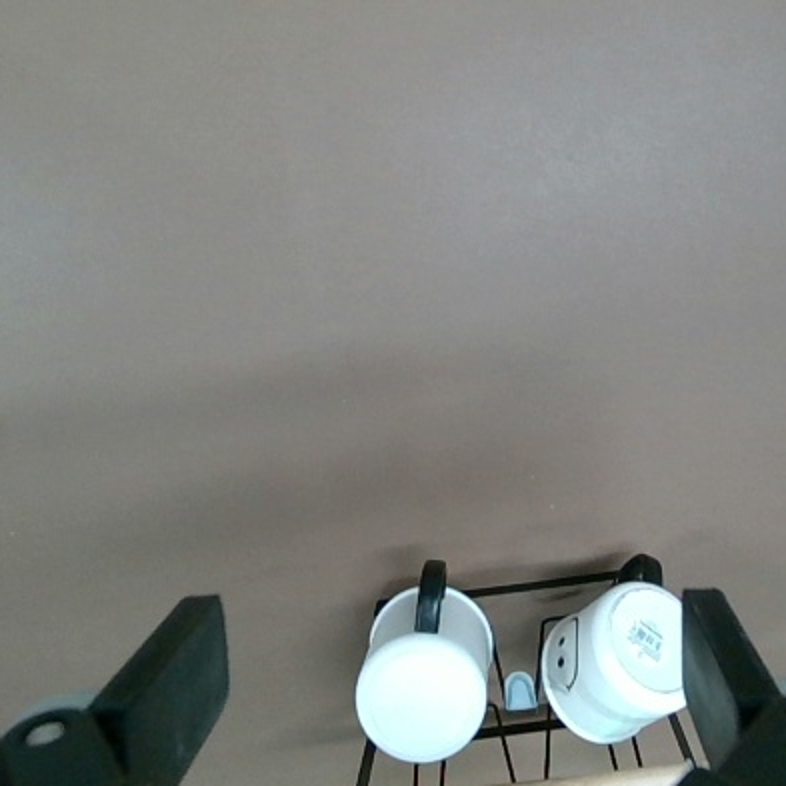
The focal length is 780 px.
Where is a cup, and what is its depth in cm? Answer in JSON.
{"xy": [425, 675], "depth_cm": 50.9}
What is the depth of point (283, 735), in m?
0.676
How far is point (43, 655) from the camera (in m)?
0.659
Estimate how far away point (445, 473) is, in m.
0.651
